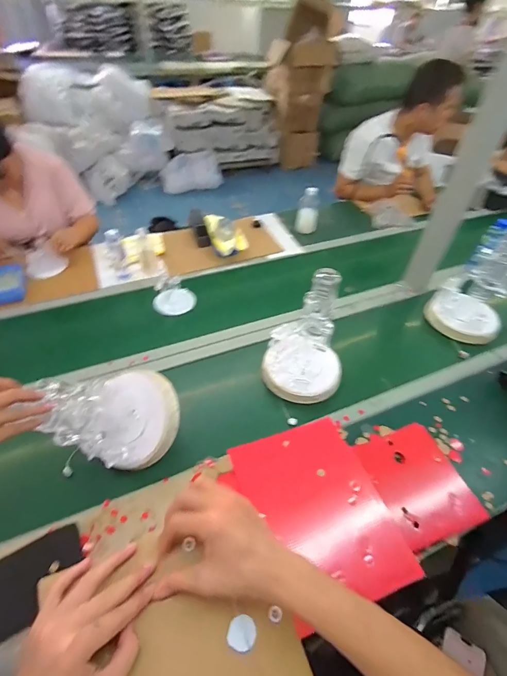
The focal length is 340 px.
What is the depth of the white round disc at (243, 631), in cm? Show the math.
Edges: (241, 613), (241, 653)
True size ≈ 3.9 cm
Size in pixels = 653 - 613 = 40 px
Depth = focal length × true size / size in pixels = 340 × 3.9 / 40 = 33.1 cm
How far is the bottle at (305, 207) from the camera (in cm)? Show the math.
Edges: (312, 186), (304, 234)
True size ≈ 21.0 cm
Size in pixels = √((312 - 304)² + (234 - 186)²) = 49 px
Depth = focal length × true size / size in pixels = 340 × 21.0 / 49 = 145.7 cm
